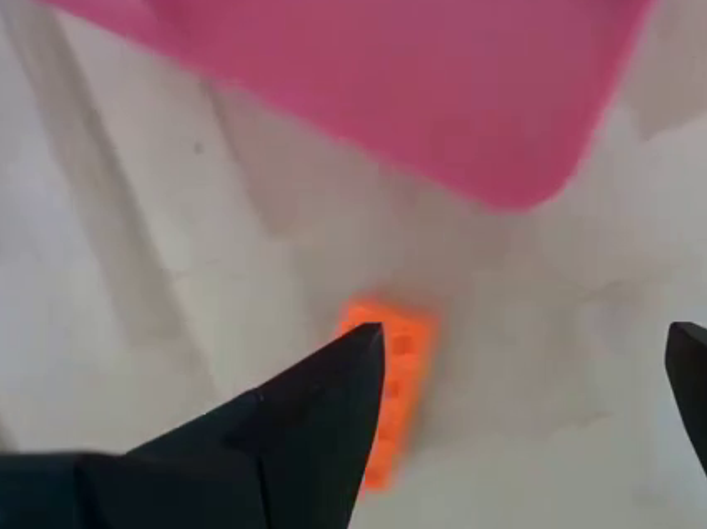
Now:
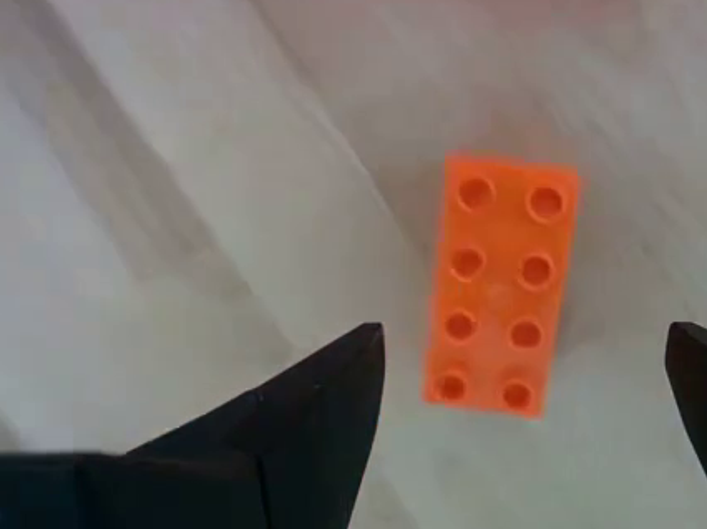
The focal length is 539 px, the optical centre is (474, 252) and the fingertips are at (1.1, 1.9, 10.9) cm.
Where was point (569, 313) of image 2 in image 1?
[422, 421]
